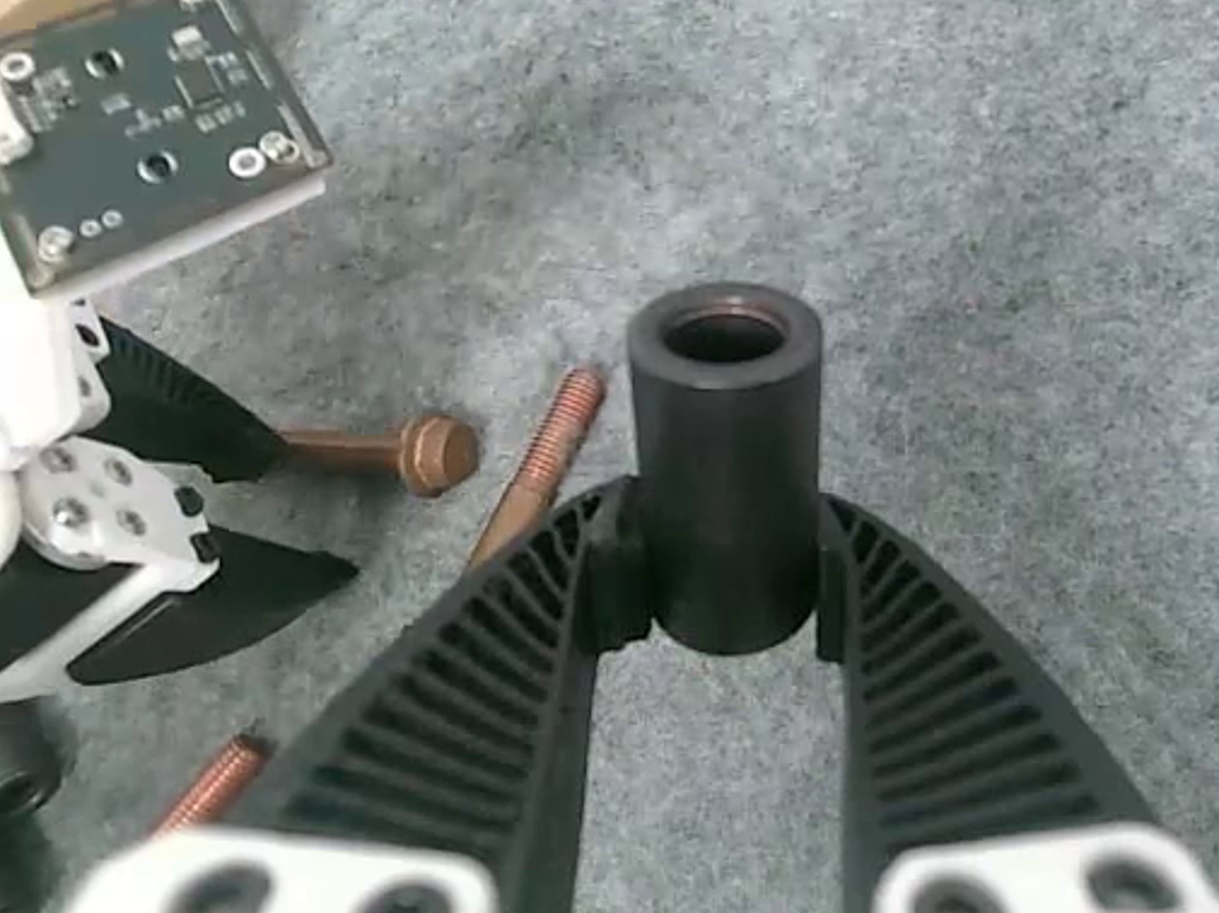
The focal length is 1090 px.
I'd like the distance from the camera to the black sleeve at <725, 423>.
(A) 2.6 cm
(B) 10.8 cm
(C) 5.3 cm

B

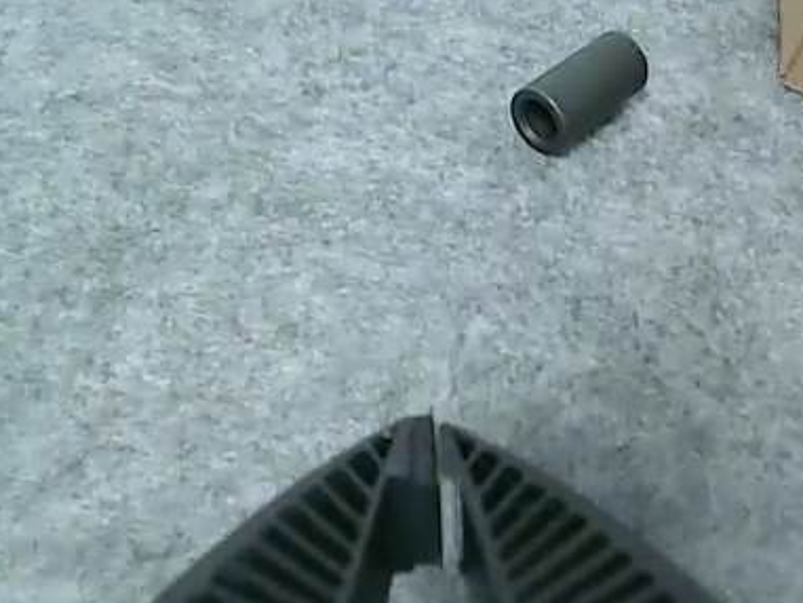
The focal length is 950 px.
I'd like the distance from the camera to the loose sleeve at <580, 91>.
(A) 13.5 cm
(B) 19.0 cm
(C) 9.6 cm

B

